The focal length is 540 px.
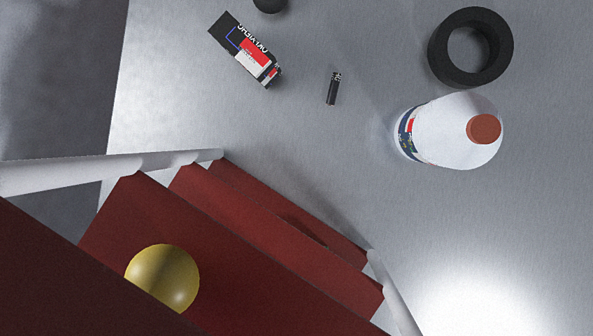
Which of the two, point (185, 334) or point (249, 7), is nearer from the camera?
point (185, 334)

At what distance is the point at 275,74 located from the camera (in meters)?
0.795

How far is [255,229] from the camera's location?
2.104 ft

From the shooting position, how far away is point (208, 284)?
44.2cm

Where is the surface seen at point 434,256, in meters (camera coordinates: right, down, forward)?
(0.217, 0.139, 0.843)

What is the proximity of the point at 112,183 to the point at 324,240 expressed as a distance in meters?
0.350

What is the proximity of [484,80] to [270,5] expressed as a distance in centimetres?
32.9

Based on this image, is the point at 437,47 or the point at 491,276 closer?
the point at 437,47

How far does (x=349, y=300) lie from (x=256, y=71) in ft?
1.001

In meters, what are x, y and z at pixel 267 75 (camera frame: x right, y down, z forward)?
(-0.040, -0.127, 0.744)

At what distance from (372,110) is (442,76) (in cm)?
11.5

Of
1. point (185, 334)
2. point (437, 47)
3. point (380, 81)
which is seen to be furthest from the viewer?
point (380, 81)

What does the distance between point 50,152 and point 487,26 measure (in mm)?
731

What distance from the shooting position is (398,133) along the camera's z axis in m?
0.786

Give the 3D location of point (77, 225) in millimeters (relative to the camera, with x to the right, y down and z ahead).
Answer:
(-438, 115, 1073)

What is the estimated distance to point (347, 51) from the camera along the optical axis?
2.730ft

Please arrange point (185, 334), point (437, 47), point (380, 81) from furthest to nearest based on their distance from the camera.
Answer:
point (380, 81), point (437, 47), point (185, 334)

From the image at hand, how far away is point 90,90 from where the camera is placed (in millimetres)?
1026

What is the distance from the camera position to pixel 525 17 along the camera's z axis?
32.29 inches

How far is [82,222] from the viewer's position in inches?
43.08

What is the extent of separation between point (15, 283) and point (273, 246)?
415mm

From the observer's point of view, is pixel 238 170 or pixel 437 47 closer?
pixel 437 47

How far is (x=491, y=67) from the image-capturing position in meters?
0.779
